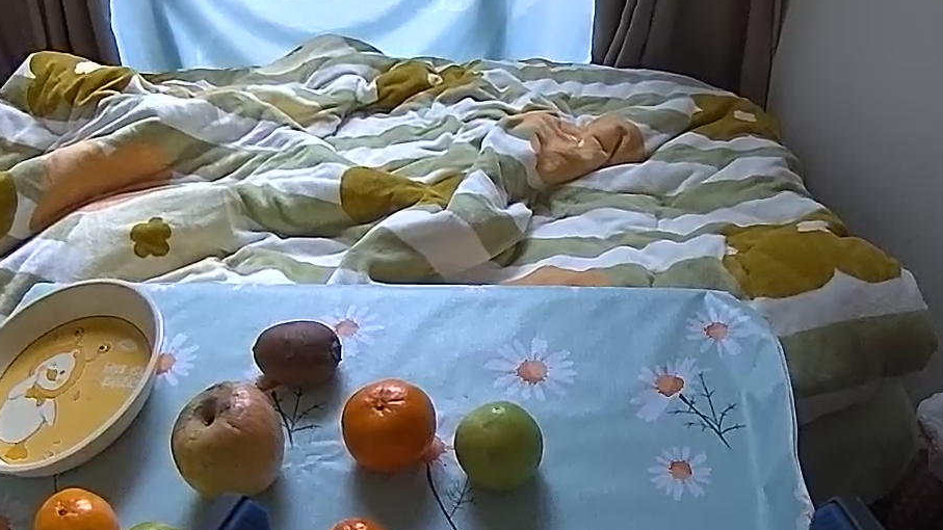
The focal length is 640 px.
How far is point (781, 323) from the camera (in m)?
0.676
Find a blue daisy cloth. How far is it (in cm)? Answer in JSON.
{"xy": [638, 508], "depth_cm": 37.5}
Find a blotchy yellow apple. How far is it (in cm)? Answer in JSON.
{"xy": [228, 438], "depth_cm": 32.4}
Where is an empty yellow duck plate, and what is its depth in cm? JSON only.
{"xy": [58, 375], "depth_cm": 40.9}
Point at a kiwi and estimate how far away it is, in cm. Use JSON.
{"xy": [297, 352], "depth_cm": 41.6}
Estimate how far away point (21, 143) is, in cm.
88.4
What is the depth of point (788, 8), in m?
1.273
